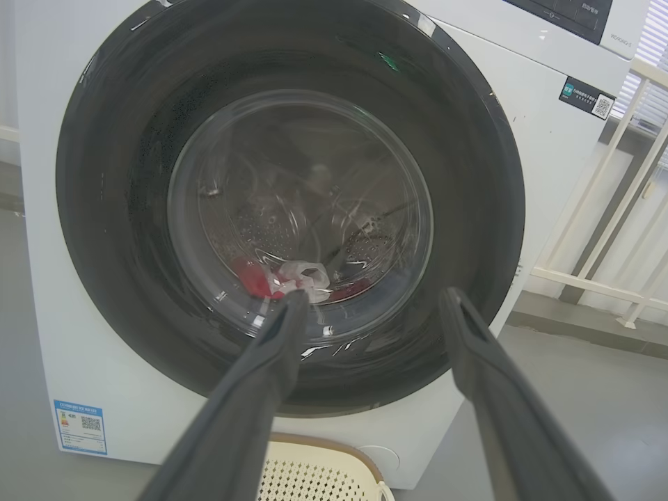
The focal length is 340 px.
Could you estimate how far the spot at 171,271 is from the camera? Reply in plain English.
The spot at 171,271 appears at a camera distance of 40.6cm.
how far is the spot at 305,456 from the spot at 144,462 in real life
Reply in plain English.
The actual distance between the spot at 144,462 and the spot at 305,456 is close to 25.4cm.
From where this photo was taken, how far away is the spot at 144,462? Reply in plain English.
The spot at 144,462 has a depth from the camera of 54.1cm.
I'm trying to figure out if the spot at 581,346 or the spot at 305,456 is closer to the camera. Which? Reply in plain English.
In the comparison between the spot at 581,346 and the spot at 305,456, the closer to the camera is the spot at 305,456.
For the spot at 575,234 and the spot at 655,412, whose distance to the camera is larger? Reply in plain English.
Of the spot at 575,234 and the spot at 655,412, the one farther from the camera is the spot at 575,234.
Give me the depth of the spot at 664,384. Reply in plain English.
The estimated depth of the spot at 664,384 from the camera is 117.8cm.
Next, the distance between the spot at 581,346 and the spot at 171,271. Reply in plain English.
The distance of the spot at 581,346 from the spot at 171,271 is about 161.8cm.
